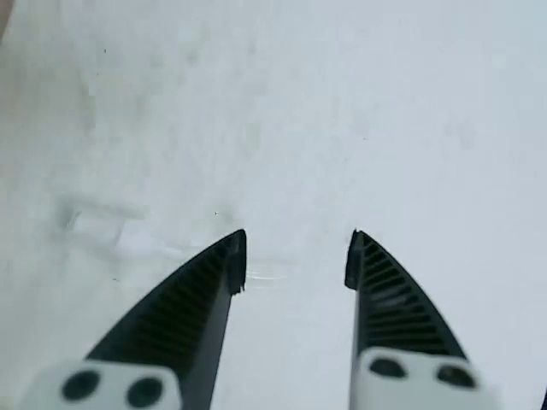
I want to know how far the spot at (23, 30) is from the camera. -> 21.3 cm
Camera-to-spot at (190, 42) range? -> 24.9 cm
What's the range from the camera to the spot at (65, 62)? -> 22.0 cm
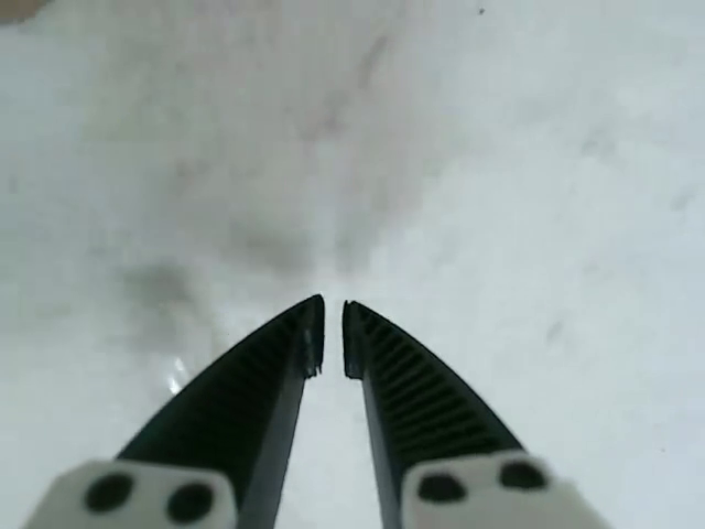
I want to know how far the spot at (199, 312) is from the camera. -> 14.8 cm
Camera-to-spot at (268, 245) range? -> 14.4 cm
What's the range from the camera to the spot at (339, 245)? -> 14.6 cm
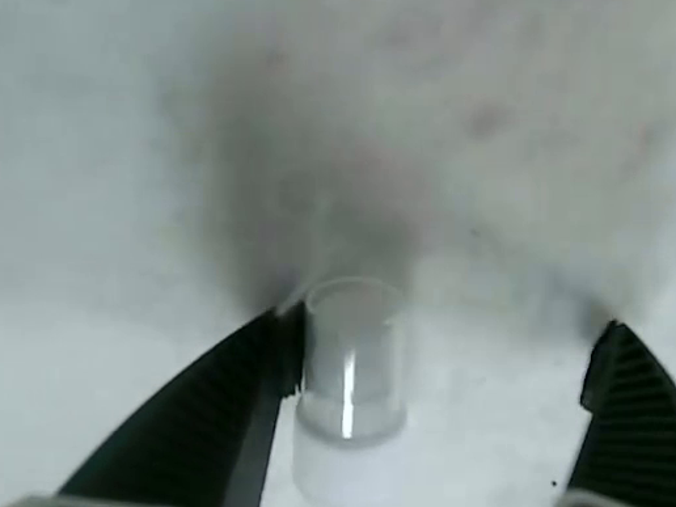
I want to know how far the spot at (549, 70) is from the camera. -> 11.3 cm
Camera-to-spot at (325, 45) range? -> 11.1 cm
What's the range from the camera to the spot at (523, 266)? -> 13.1 cm
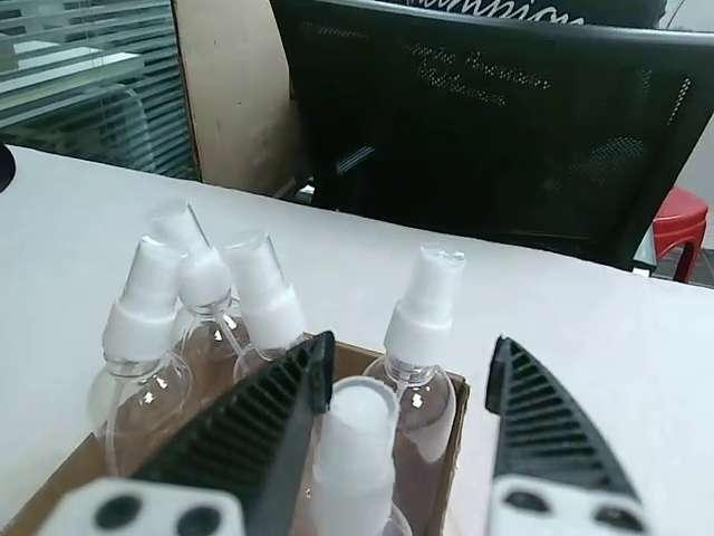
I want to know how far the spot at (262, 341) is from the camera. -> 18.8 cm
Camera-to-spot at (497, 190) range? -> 59.9 cm
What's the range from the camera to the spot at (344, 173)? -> 68.6 cm
